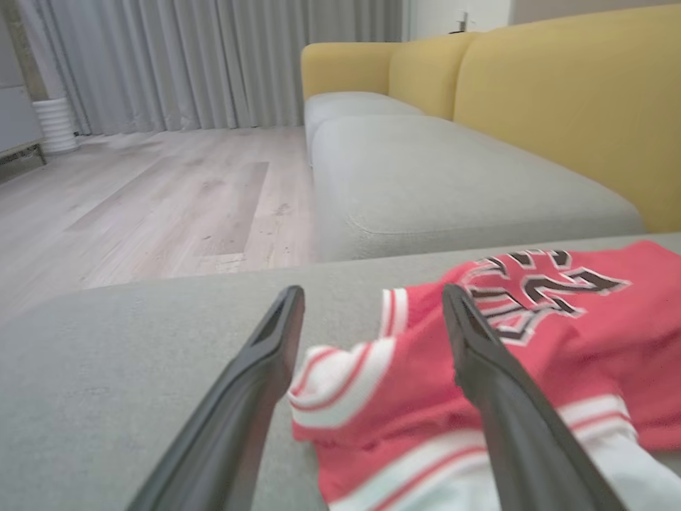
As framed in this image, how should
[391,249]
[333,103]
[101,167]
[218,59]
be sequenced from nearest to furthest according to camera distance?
[391,249] < [333,103] < [101,167] < [218,59]

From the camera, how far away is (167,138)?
121.10 inches

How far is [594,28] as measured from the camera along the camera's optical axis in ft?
2.42

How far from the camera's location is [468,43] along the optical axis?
4.525 ft

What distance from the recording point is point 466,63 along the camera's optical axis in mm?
1332

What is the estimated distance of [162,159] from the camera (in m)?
2.39

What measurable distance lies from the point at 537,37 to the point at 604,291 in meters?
1.02

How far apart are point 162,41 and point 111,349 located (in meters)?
3.64

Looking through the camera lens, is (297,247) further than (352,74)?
No

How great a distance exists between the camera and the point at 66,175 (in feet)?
6.98

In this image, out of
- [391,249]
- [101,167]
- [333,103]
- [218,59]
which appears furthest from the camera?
[218,59]

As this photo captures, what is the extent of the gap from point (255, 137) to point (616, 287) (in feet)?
10.15

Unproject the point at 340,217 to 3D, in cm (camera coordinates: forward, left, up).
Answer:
(60.0, -0.1, 6.5)

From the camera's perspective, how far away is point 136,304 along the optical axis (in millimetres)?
326

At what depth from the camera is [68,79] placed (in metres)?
3.12

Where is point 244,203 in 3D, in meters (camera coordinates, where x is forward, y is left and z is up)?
(1.597, 0.424, 0.231)

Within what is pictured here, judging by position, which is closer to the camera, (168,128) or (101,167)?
(101,167)

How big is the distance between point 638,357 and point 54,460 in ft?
1.05

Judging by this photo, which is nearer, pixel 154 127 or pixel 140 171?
pixel 140 171

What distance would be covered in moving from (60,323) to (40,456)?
0.500 ft

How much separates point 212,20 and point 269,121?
0.90 m

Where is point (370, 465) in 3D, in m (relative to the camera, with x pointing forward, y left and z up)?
(0.146, -0.013, -0.092)

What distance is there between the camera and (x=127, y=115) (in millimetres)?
3297
